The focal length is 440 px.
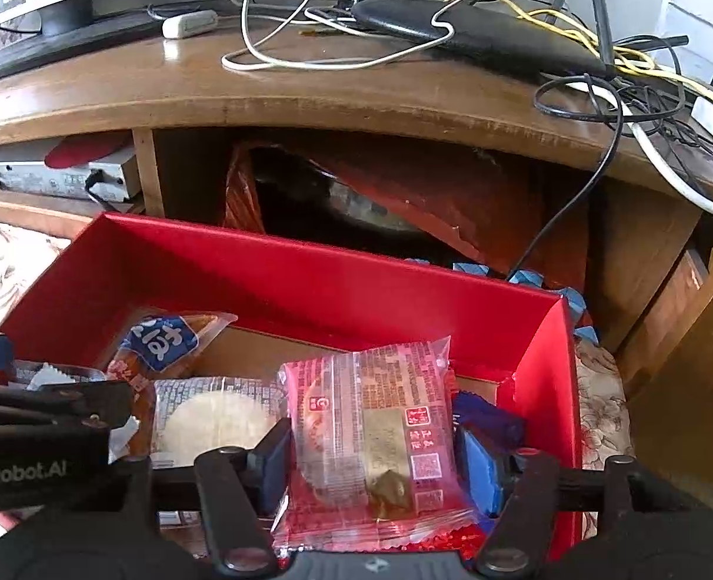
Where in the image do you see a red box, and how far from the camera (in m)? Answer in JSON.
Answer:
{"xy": [312, 284], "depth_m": 0.237}

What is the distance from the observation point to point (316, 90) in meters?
0.23

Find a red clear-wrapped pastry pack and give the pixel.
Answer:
(372, 430)

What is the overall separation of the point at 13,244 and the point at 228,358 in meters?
0.26

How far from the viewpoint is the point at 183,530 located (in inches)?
5.70

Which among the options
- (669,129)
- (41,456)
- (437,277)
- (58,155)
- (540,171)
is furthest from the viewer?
(540,171)

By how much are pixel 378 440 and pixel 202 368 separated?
0.492ft

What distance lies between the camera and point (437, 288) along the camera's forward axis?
0.22 metres

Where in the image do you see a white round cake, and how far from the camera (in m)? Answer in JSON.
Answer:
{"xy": [212, 419], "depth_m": 0.175}

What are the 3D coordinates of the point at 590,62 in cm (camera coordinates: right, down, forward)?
(19.0, -19.5, 29.3)

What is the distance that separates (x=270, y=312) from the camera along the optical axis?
0.26 meters

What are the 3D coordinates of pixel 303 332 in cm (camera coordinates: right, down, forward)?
(-3.1, 2.5, 26.0)

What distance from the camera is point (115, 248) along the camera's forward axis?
0.25m

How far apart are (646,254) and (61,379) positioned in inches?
16.62

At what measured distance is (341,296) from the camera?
23.7 cm

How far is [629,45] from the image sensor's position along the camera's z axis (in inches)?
13.33

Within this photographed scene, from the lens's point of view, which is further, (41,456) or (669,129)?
(669,129)

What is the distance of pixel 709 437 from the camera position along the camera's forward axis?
0.28 m

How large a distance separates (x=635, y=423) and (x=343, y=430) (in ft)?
0.98

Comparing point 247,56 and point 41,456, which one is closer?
point 41,456
